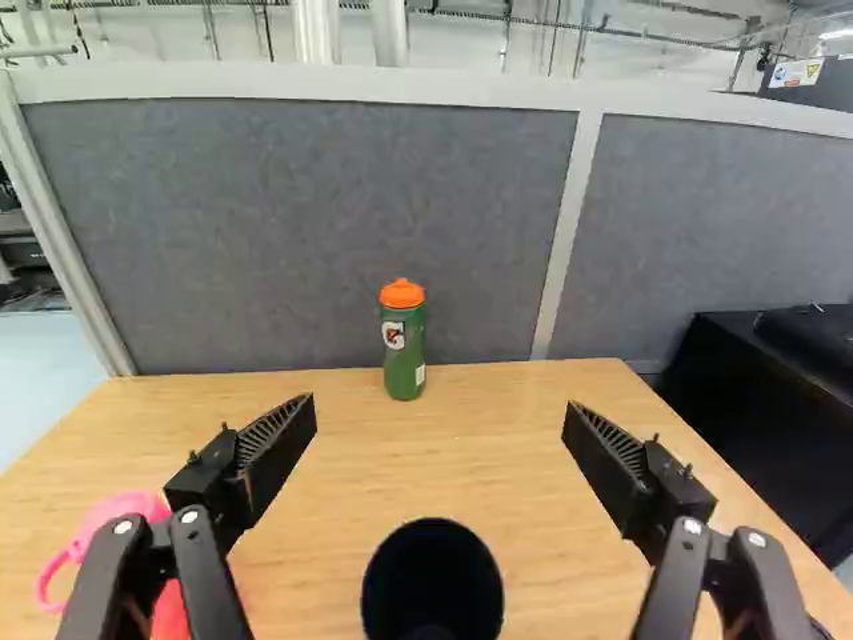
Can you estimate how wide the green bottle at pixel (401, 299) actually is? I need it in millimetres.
64 millimetres.

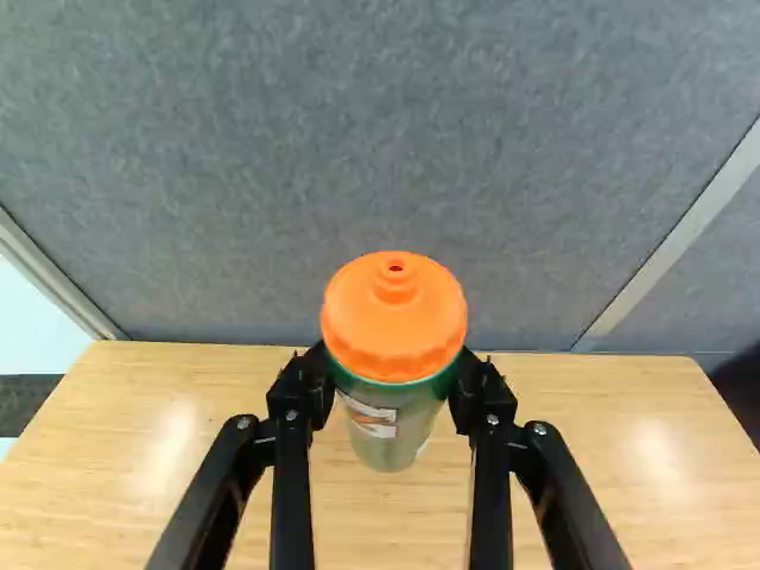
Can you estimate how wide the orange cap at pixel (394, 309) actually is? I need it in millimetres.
64 millimetres.

